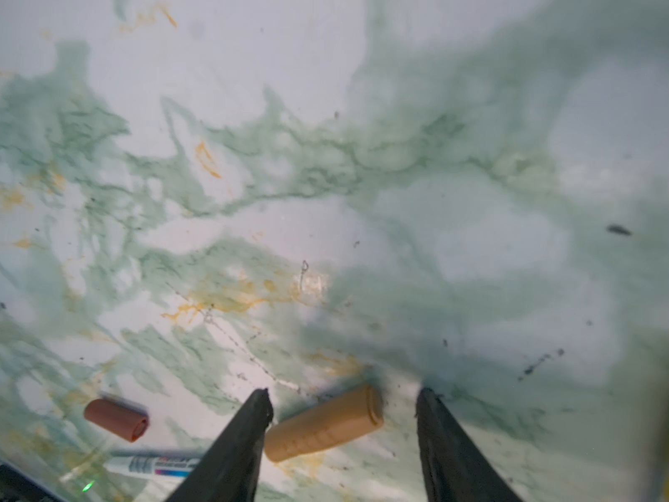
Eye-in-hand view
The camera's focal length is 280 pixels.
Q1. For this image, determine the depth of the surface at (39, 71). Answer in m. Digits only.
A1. 0.106

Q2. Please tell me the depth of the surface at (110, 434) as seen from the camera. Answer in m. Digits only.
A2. 0.195

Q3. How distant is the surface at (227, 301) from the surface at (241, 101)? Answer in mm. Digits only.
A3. 69

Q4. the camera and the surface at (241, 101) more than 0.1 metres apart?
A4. No.

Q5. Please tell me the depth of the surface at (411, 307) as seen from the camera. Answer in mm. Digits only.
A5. 86

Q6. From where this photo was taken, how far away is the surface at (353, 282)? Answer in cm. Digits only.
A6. 9.0

